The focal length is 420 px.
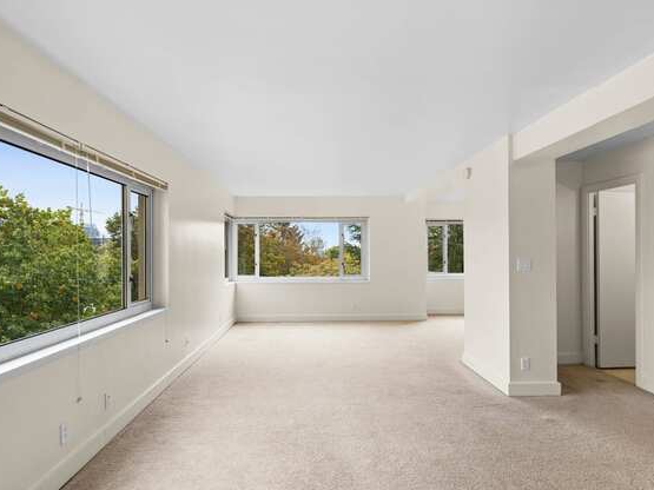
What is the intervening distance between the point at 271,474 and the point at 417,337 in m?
4.24

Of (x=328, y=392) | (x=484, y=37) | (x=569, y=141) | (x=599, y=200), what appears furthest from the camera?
(x=599, y=200)

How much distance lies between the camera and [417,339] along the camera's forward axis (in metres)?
6.12

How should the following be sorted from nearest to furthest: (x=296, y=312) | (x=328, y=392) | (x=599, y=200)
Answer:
(x=328, y=392) < (x=599, y=200) < (x=296, y=312)

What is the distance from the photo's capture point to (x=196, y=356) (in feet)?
15.7

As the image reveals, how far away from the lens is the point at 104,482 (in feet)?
7.33

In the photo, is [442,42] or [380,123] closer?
[442,42]

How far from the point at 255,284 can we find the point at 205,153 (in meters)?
3.82

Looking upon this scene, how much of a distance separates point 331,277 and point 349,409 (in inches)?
183

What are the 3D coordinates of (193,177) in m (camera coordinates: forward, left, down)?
(4.78, 1.52, -0.77)

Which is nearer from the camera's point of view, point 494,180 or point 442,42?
point 442,42

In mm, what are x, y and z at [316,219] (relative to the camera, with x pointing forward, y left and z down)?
(7783, 201, -464)

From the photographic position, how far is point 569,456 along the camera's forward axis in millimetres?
2632

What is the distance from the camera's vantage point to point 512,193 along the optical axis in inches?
150

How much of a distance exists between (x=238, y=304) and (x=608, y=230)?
5.64m

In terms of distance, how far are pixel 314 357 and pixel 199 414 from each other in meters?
2.01

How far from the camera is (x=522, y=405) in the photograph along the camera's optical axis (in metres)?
3.49

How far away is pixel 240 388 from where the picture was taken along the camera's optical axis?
3.87 meters

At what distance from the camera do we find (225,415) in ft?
10.5

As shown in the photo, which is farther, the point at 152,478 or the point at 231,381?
the point at 231,381

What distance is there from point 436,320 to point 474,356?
306 cm

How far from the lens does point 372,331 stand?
22.0 feet

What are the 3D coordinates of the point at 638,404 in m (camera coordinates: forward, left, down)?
(3.55, -2.53, 1.30)
